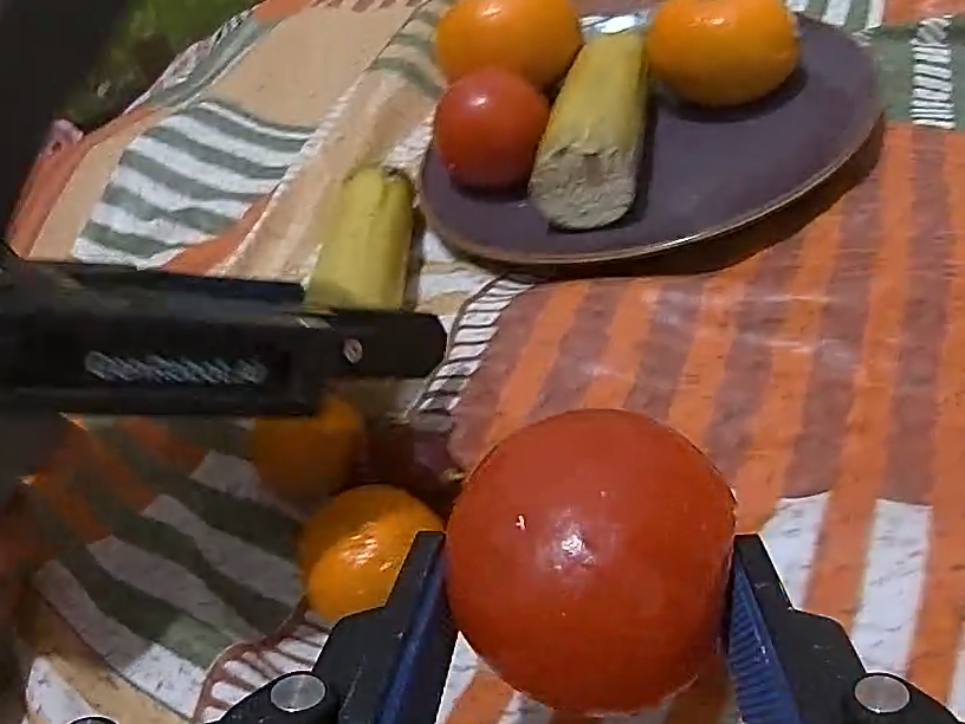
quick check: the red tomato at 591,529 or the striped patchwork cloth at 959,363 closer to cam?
red tomato
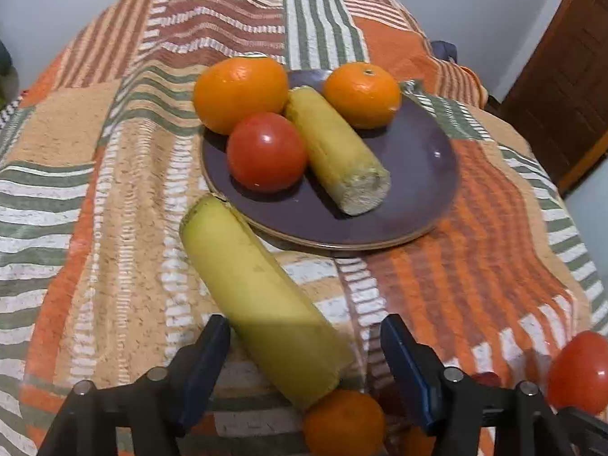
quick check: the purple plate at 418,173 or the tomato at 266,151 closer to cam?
tomato
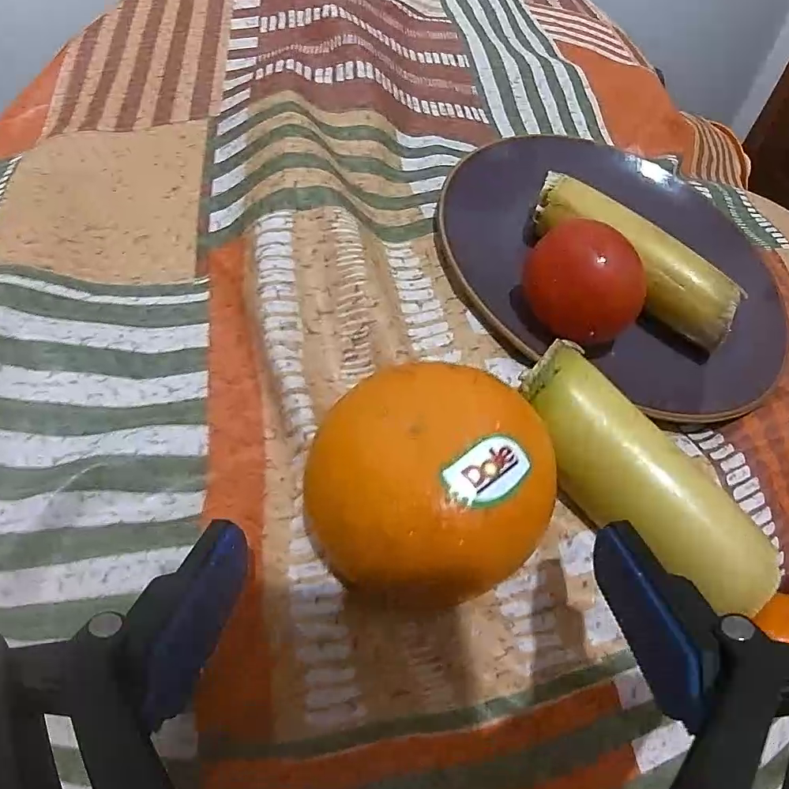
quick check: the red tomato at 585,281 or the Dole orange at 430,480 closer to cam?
Dole orange
